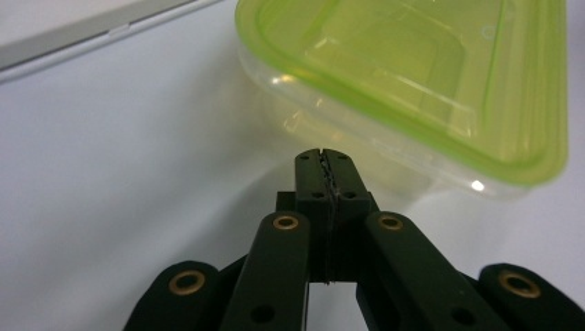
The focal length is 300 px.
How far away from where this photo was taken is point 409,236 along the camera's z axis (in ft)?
0.223

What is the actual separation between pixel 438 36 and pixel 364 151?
0.372ft

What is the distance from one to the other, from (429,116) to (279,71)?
84 mm

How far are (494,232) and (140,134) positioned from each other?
0.518 ft

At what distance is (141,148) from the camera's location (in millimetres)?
120

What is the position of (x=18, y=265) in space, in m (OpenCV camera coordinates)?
(-0.087, 0.032, 0.095)

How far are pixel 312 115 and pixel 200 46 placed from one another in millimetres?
68

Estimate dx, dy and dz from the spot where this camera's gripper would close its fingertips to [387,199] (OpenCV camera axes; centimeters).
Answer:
(3.0, 0.7, 1.3)

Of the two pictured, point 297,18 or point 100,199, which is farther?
point 297,18

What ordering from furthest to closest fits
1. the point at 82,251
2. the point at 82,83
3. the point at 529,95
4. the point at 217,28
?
1. the point at 529,95
2. the point at 217,28
3. the point at 82,83
4. the point at 82,251

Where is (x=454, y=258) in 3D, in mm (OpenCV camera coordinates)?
(64, 37, 117)

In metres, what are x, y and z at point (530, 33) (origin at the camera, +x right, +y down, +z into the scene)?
(0.166, -0.092, 0.208)

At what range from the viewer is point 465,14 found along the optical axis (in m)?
0.204

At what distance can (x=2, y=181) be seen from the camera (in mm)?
105

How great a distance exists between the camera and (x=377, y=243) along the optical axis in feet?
0.217

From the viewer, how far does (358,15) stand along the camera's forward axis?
0.591ft

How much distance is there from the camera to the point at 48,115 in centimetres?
11.8

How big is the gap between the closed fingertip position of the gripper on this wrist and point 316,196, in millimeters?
34

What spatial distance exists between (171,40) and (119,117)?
0.049 meters

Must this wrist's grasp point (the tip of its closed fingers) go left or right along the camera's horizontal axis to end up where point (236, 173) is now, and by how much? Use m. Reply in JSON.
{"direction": "left", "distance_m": 0.032}

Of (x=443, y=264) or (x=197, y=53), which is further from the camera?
(x=197, y=53)

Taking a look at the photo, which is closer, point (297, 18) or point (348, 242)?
point (348, 242)

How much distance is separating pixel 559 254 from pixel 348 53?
13.9cm

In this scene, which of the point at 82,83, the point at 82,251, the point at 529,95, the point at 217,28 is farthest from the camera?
the point at 529,95

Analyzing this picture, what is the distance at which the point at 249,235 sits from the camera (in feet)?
0.368

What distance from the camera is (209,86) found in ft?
0.455

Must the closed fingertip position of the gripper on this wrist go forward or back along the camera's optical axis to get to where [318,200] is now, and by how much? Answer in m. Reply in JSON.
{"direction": "back", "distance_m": 0.037}
